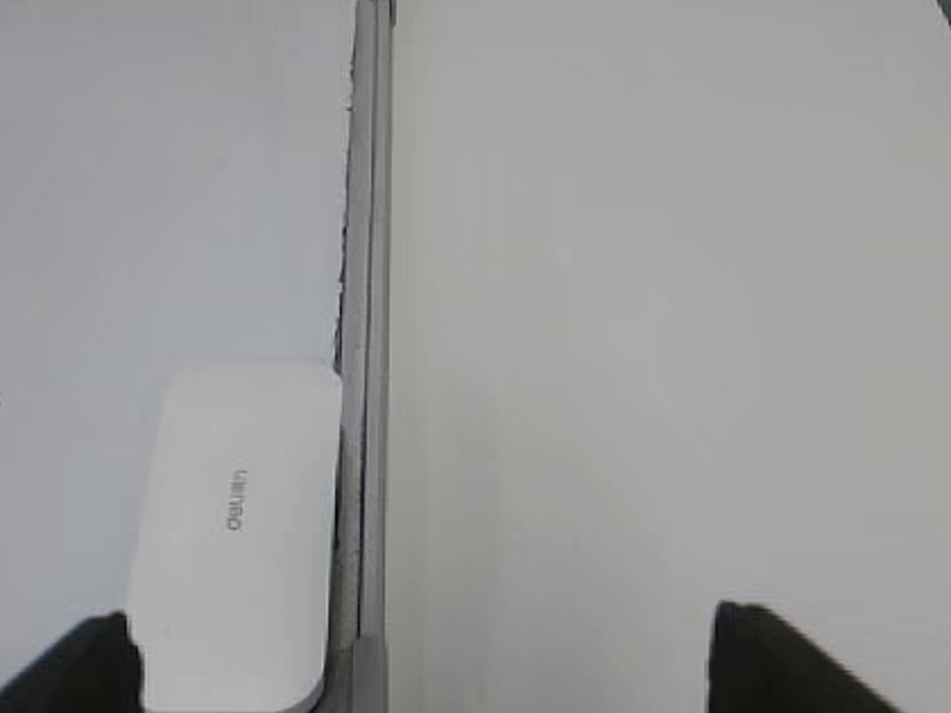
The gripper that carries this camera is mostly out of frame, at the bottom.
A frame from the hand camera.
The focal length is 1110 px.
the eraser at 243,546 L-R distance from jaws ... Left: 5.2 cm.
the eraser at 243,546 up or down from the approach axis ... Down.
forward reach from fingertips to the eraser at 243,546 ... 20.1 cm.
